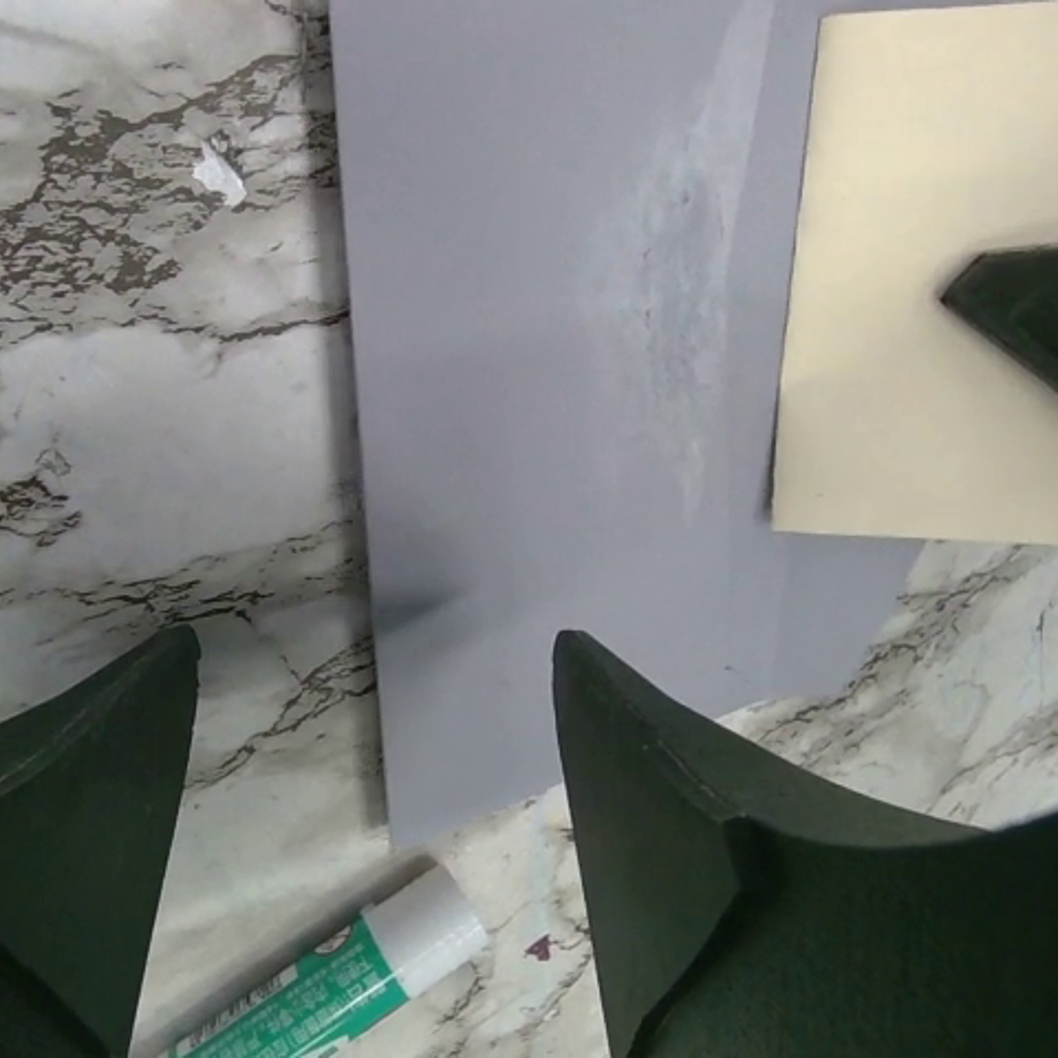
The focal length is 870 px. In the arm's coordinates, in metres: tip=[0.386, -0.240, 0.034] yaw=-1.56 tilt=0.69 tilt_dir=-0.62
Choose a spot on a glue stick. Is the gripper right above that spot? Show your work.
Glue stick: pixel (417, 935)
Where the gripper would land: (336, 611)
Gap right in the picture ≈ 0.010 m
Gap up in the picture ≈ -0.071 m
Picture right, in the arm's axes = (cos(yaw), sin(yaw)) = (cos(-1.56), sin(-1.56)) = (0.011, -1.000)
Picture up, in the arm's axes = (-sin(yaw), cos(yaw)) = (1.000, 0.011)
Move = gap right × picture right + gap up × picture up = 0.010 × (0.011, -1.000) + (-0.071) × (1.000, 0.011) = (-0.071, -0.011) m
Goal = tip + move = (0.386, -0.240) + (-0.071, -0.011) = (0.315, -0.251) m
Distance to move = √((-0.071)² + (-0.011)²) = 0.072 m
Lined up (within 0.02 m)? 0.072 ≥ 0.02, so no
